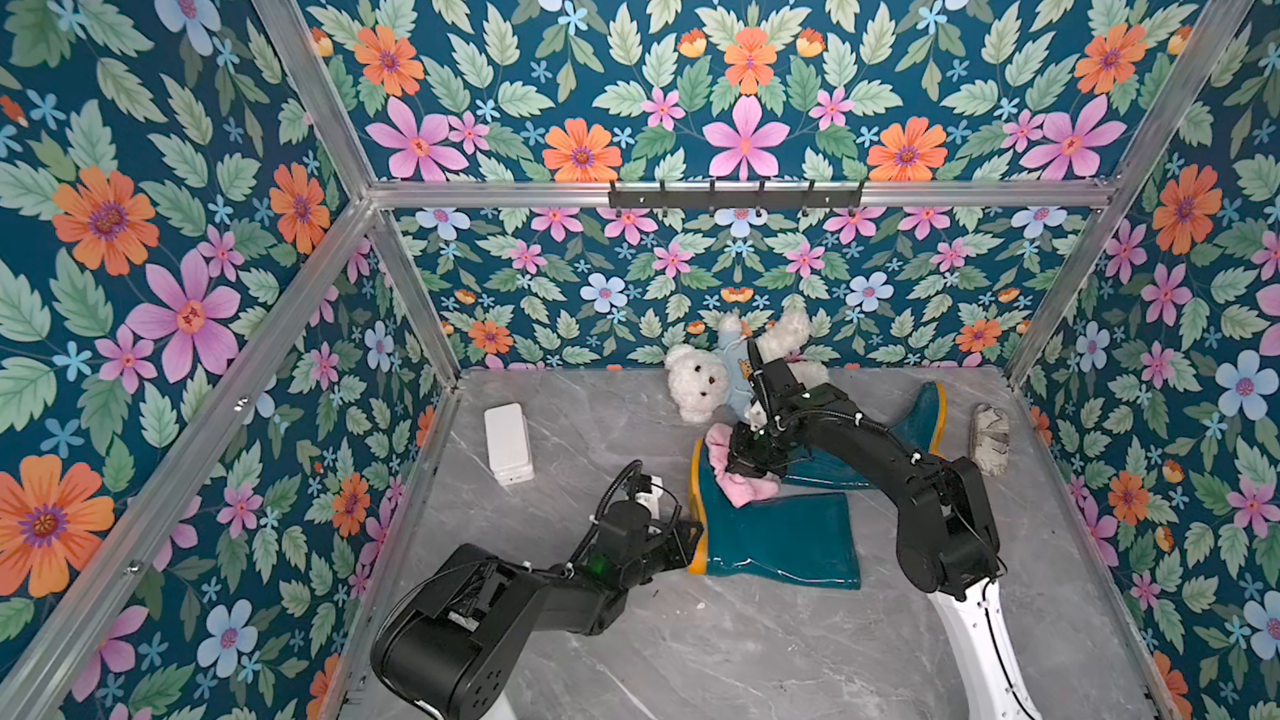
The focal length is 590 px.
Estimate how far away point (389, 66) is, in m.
0.814
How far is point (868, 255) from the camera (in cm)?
106.3
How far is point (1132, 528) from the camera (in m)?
0.951
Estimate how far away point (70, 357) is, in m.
0.535
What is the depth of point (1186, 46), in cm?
79.6
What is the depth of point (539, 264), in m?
1.070
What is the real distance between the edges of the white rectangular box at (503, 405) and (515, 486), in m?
0.157
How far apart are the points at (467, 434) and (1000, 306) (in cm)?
105.2
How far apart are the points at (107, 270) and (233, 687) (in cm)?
49.0
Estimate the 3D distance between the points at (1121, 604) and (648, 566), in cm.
78.1
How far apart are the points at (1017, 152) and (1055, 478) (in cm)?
58.9
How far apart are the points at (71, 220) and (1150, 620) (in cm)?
140.2
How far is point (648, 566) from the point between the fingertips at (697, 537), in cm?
14.8
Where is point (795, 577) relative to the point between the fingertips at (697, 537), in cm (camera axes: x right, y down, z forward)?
15.2, 5.9, -2.0
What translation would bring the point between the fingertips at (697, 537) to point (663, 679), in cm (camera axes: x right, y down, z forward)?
-4.9, 18.7, -9.2
